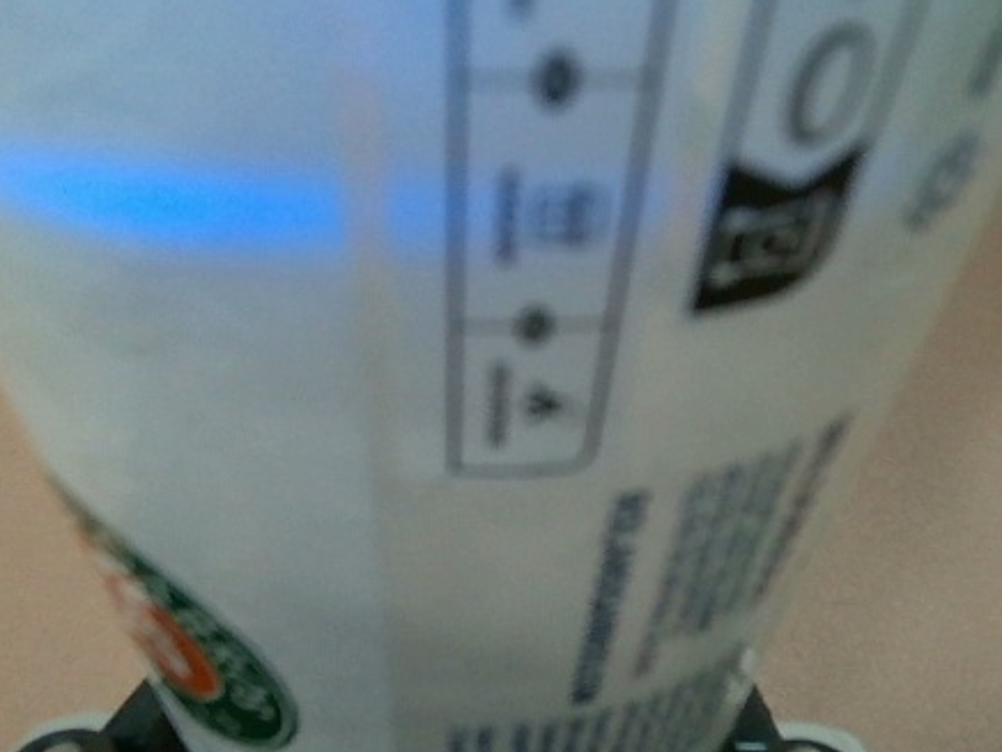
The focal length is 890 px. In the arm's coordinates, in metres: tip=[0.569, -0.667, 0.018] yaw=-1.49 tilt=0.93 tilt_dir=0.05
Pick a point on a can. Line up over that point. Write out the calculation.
Can: pixel (465, 251)
Spot straight below the gripper: (462, 734)
Gap right in the image ≈ 0.003 m
Gap up in the image ≈ -0.040 m, after correcting for the viewing angle (in raw pixels, the point is above the landing spot)
Image right, in the arm's axes = (cos(yaw), sin(yaw)) = (cos(-1.49), sin(-1.49)) = (0.081, -0.997)
Image up, in the arm's axes = (-sin(yaw), cos(yaw)) = (0.997, 0.081)
Move = gap right × image right + gap up × image up = 0.003 × (0.081, -0.997) + (-0.040) × (0.997, 0.081) = (-0.040, -0.006) m
New position = tip + move = (0.569, -0.667) + (-0.040, -0.006) = (0.529, -0.673) m
Length of the move = √((-0.040)² + (-0.006)²) = 0.040 m
Lined up to begin with (within 0.02 m)? 0.040 ≥ 0.02, so no
